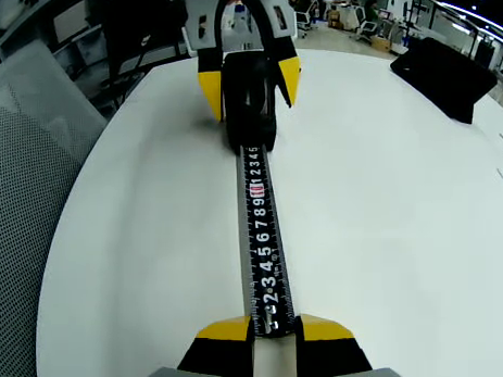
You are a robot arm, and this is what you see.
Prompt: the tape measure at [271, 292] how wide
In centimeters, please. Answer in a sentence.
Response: The real-world width of the tape measure at [271, 292] is close to 2.2 centimeters.

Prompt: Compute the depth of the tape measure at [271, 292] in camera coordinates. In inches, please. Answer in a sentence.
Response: The camera sees the tape measure at [271, 292] at a depth of 5.0 inches.

